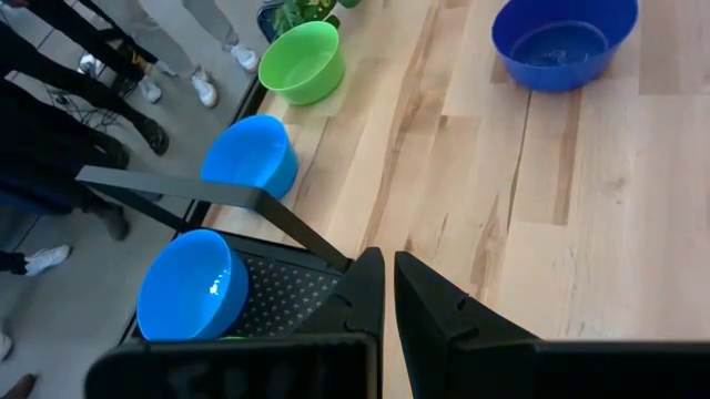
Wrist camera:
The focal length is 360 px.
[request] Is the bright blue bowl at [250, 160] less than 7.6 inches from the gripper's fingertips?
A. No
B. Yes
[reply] A
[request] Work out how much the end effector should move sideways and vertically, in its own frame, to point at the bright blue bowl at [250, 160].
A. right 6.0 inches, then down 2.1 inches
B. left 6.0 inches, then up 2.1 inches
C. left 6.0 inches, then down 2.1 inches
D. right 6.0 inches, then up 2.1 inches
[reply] C
